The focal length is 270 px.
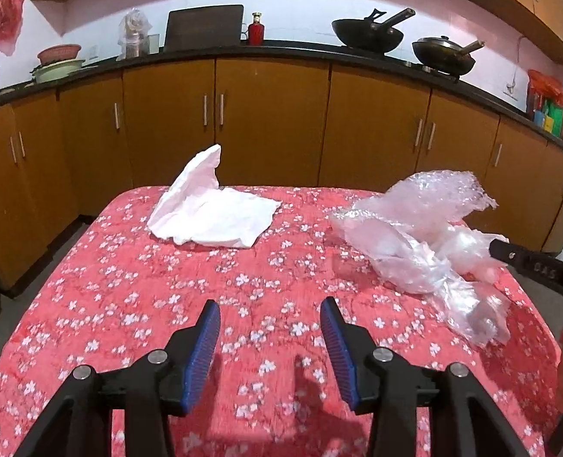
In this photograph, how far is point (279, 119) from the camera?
850mm

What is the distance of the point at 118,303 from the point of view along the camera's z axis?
18.5cm

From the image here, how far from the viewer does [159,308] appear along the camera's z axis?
189 millimetres

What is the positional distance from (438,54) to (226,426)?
4.455ft

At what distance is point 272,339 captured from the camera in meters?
0.177

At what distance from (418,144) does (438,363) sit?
91.1 centimetres

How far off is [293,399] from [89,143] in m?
1.204

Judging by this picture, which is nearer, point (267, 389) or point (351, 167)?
point (267, 389)

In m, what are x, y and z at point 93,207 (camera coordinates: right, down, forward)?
(-0.901, -0.108, 1.043)

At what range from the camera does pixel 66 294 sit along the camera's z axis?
0.181 metres

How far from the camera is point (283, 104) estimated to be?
2.698 feet

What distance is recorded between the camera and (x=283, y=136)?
0.882 metres

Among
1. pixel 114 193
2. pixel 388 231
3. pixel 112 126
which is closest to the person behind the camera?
pixel 388 231

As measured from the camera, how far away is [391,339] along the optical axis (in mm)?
180

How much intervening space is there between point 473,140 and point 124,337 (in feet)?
3.950

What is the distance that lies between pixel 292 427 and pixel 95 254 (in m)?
0.248

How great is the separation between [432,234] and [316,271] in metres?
0.126

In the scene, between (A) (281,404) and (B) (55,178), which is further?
(B) (55,178)

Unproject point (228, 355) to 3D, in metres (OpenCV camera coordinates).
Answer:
(-0.035, 0.085, 0.162)

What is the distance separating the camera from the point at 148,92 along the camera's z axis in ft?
2.579

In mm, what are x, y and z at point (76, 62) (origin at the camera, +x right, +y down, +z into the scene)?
(-1178, -991, 969)

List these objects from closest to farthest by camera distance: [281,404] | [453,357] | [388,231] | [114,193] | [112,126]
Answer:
[281,404] → [453,357] → [388,231] → [112,126] → [114,193]

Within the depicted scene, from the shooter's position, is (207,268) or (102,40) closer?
(207,268)
